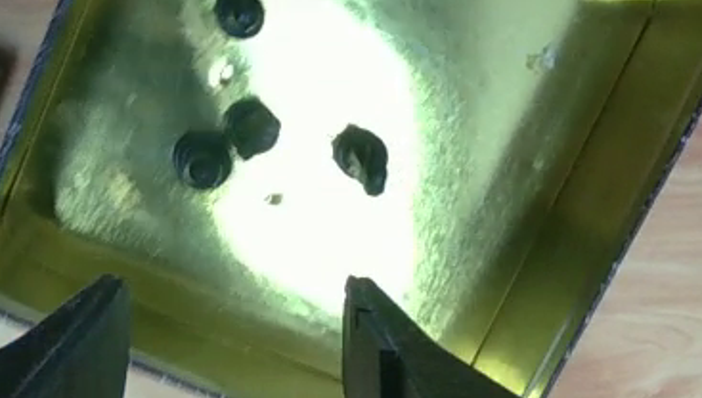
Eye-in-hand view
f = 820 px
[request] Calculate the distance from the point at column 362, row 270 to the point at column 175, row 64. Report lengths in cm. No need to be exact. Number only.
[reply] 9
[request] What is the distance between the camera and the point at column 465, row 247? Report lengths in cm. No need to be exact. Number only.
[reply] 29
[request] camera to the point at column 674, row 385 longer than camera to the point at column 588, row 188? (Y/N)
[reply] Y.
